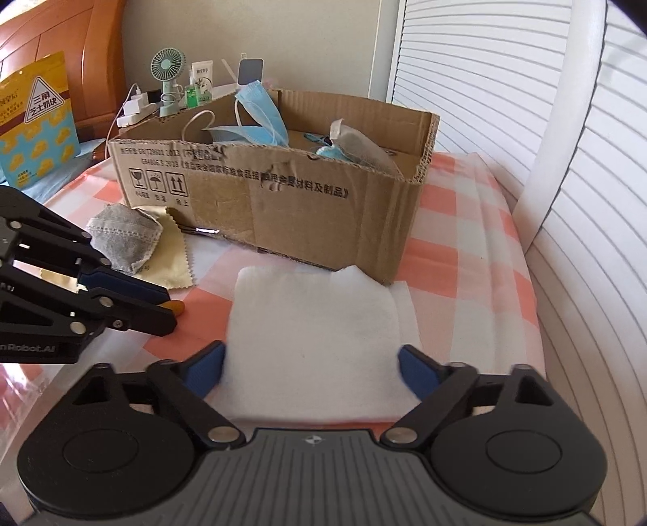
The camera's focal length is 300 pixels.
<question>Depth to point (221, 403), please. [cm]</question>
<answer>Around 12.1 cm.</answer>
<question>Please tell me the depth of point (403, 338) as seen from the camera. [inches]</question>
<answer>Around 6.2 in.</answer>
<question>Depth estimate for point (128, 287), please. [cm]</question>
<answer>Around 15.0 cm.</answer>
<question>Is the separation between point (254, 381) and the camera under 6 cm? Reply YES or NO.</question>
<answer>NO.</answer>
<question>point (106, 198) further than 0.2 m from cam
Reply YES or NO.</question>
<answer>YES.</answer>
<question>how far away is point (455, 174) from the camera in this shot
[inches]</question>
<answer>Around 13.3 in.</answer>
